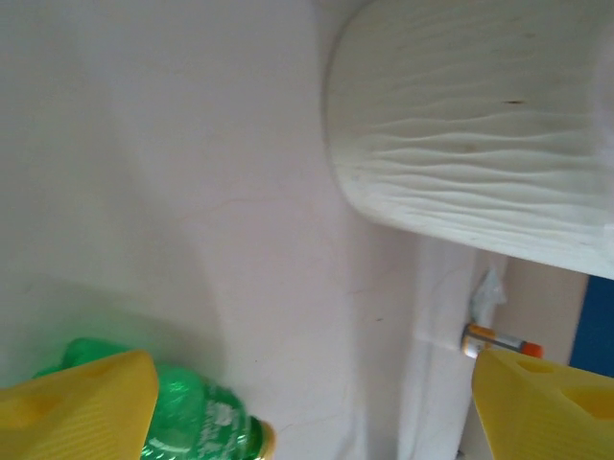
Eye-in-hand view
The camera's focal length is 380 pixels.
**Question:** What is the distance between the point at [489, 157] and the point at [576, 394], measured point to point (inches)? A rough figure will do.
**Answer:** 7

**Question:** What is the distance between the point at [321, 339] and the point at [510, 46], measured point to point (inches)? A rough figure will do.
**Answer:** 11

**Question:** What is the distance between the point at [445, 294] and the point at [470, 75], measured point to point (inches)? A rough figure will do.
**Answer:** 15

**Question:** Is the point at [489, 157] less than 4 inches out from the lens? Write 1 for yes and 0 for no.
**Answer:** 0

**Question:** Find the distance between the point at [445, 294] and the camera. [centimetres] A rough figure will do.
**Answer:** 54

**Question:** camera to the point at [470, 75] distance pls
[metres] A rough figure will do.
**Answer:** 0.22

